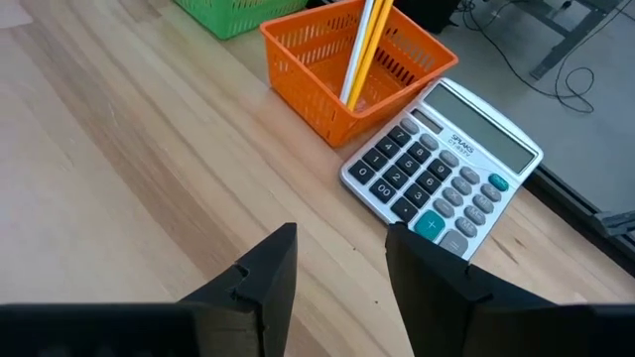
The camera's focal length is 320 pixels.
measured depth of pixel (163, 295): 0.6 ft
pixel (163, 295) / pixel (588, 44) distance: 11.8 ft
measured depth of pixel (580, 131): 6.4 ft
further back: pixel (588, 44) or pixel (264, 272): Pixel (588, 44)
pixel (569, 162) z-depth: 5.8 ft
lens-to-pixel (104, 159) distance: 0.7 ft
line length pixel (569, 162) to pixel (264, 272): 7.3 ft
